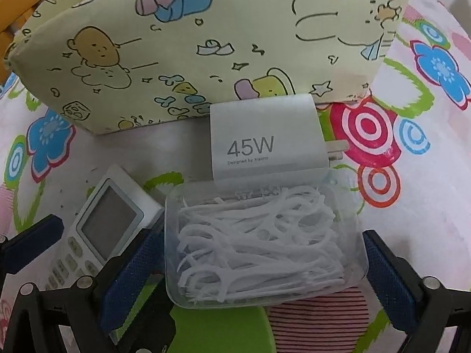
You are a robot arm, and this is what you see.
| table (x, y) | (434,170) |
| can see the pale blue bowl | 0 |
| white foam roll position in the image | no white foam roll in view |
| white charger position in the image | (266,139) |
